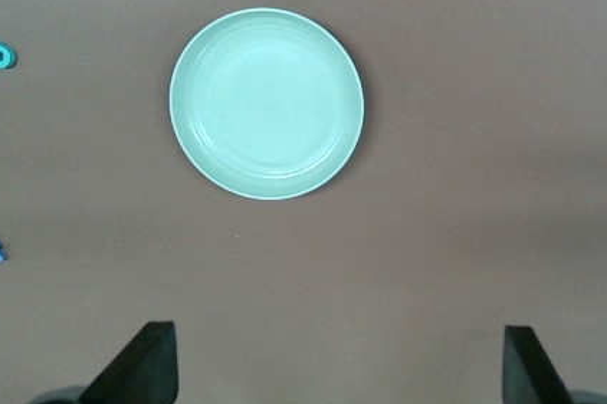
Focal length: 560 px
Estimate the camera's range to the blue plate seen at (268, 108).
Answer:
That's 23 in.
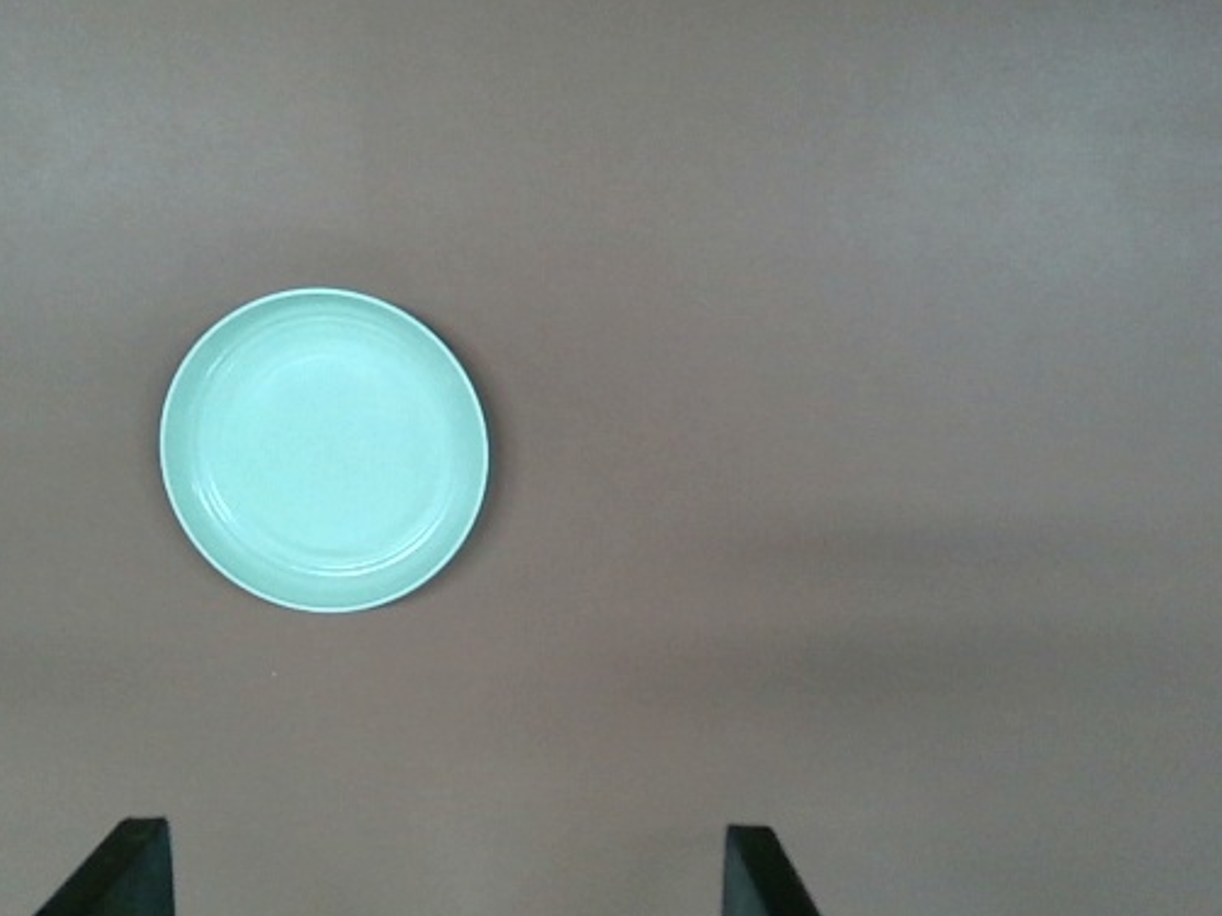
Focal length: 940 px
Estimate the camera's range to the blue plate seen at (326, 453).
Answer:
That's 23 in.
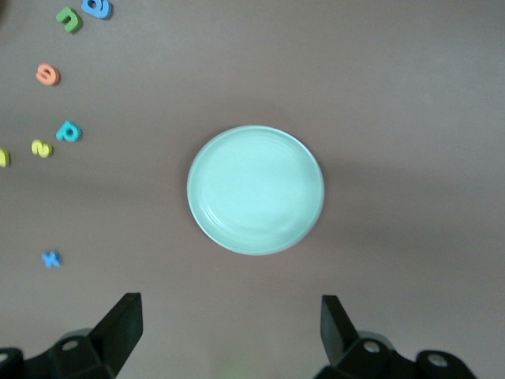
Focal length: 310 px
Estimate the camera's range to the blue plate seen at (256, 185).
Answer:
That's 18 in.
